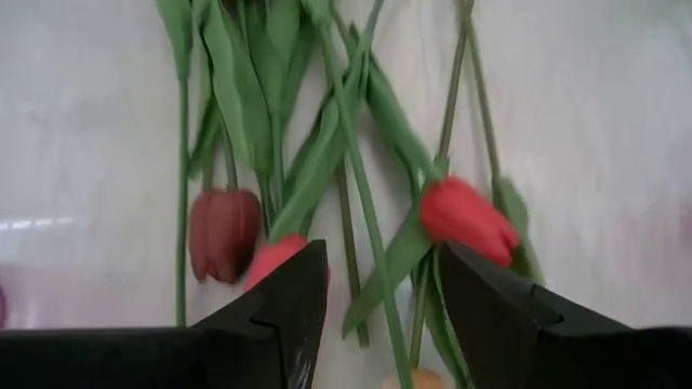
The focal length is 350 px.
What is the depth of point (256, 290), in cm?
7.1
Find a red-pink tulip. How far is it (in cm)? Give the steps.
Pixel: (462, 219)
Edge pixels: (423, 200), (518, 236)
Size in pixels = sqrt((518 - 423)**2 + (236 - 200)**2) = 102 px
True size ~ 4.3 cm
Distance = focal length * true size / size in pixels = 350 * 4.3 / 102 = 14.8 cm
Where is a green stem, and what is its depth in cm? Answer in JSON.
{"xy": [184, 97], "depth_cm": 20.1}
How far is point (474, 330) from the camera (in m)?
0.081
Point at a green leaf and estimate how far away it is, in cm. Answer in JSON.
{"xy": [174, 22], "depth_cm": 18.9}
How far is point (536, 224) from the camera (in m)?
0.186
